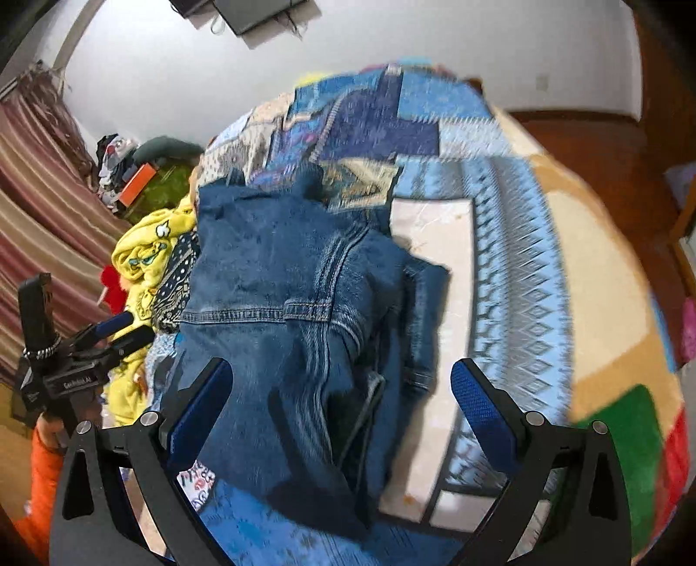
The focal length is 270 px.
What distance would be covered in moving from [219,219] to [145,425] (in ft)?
0.720

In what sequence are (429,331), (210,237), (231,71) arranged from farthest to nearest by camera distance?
(231,71) > (210,237) > (429,331)

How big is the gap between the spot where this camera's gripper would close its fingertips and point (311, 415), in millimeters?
43

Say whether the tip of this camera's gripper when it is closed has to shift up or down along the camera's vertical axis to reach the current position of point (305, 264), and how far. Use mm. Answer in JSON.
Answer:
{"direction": "up", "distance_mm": 54}

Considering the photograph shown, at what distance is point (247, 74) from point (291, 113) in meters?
0.947

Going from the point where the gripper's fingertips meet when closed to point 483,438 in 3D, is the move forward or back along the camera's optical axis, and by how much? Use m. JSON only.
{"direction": "back", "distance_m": 0.058}

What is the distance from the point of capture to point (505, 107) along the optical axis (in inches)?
41.51

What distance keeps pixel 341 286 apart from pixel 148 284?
56.6 cm

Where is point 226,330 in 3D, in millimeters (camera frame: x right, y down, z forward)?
(-92, 33, 205)

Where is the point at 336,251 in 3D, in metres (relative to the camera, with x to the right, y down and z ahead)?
(-0.002, -0.026, 0.184)

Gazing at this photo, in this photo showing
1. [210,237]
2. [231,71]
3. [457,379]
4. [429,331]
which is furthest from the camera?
[231,71]

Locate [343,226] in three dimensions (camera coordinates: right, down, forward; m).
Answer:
(0.004, -0.047, 0.198)

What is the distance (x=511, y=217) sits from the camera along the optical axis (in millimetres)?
224

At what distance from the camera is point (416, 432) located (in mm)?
173

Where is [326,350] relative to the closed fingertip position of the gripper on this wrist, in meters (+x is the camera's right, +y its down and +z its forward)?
(-0.009, -0.001, 0.027)

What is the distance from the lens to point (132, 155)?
3.802 ft

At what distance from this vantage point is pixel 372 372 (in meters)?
0.165

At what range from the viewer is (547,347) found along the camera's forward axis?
15.4 centimetres

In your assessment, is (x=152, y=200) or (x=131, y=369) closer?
(x=131, y=369)

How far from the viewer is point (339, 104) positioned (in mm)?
454

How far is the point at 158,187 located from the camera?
1.307 metres

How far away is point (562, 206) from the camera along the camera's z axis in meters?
0.200

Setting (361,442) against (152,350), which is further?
(152,350)

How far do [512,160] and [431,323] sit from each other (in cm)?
25.0

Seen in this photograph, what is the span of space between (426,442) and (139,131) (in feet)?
7.317

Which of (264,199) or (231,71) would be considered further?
(231,71)

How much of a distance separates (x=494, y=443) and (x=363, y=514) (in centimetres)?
12.5
